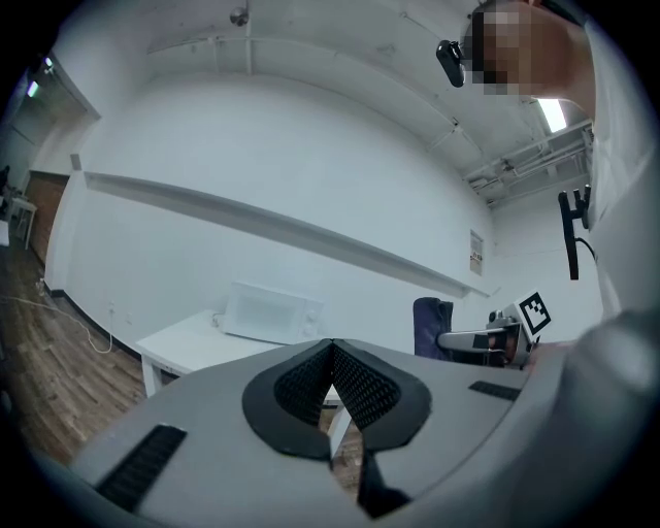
Say the depth of the surface at 292,199. [mm] No need to be exact. 1025
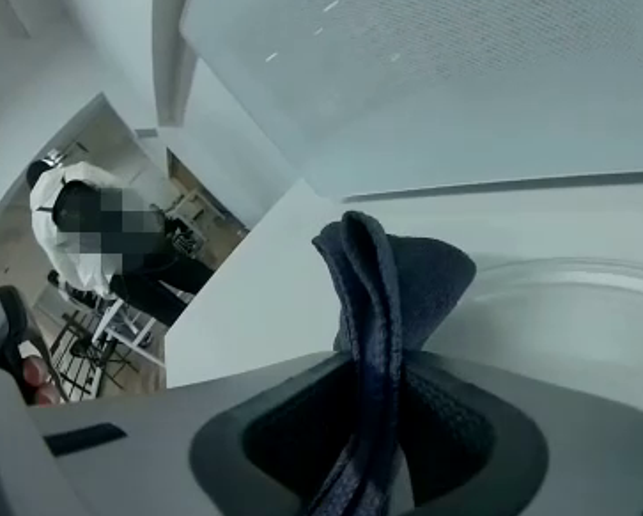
Say the depth of the surface at 356,89. [mm] No need to be exact. 152
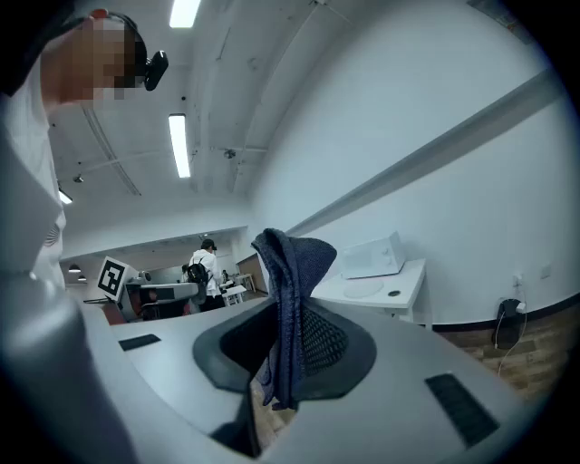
Say the depth of the surface at 225,159. [mm] No need to be exact. 2592
